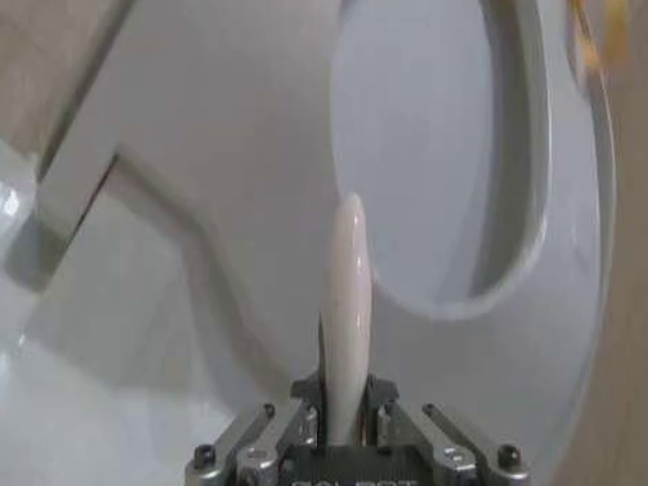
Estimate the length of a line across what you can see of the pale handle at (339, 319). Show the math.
Real size: about 2.1 cm
Edges: (320, 318), (370, 321)
Size in the image = sqrt((370 - 320)^2 + (321 - 318)^2) = 50 px
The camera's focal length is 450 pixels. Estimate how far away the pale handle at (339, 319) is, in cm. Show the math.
Depth = focal length * real size / size in the image = 450 * 2.1 / 50 = 18.9 cm
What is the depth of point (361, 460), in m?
0.14
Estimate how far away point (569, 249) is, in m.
0.35
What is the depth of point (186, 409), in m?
0.27
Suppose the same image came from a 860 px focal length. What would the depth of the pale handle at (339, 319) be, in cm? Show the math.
Depth = focal length * real size / size in the image = 860 * 2.1 / 50 = 36.1 cm
